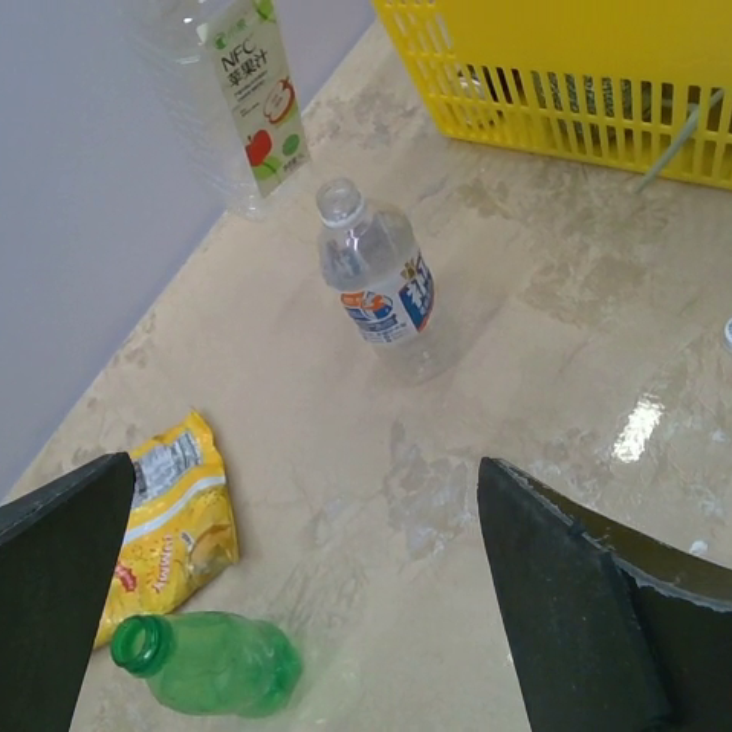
Should someone who says the yellow packet at (x=181, y=534) appears left of the gripper in the wrist camera view be corrected?
no

If y coordinates were measured upward from the bottom edge of the photo, which of the yellow packet at (x=181, y=534) or the bottle at (x=208, y=663) would have the smaller y?
the bottle

Does `assert z(the bottle at (x=208, y=663)) <= z(the yellow packet at (x=181, y=534))` pass, with z the distance along the camera's optical axis?
yes

Suppose one were moved onto the camera's line of sight to the other, both keeping their distances. Which of the bottle at (x=208, y=663) or the yellow packet at (x=181, y=534) would do the blocking?
the bottle

In top-left-origin pixel coordinates, would checking whether the y of the yellow packet at (x=181, y=534) is below the y of the bottle at (x=208, y=663) numerically return true?
yes

